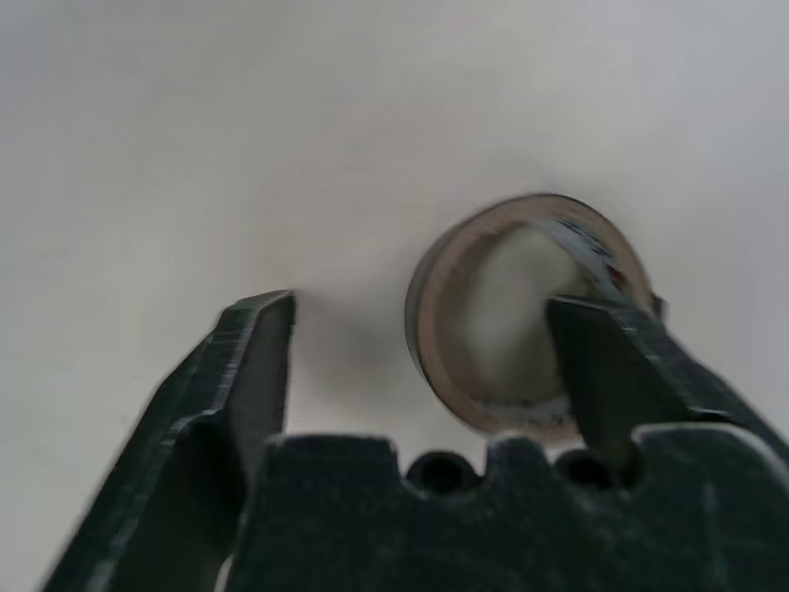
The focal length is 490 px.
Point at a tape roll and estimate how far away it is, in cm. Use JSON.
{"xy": [502, 387], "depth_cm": 11.0}
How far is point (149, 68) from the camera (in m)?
0.099
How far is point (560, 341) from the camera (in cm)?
10.2
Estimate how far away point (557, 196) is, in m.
0.099
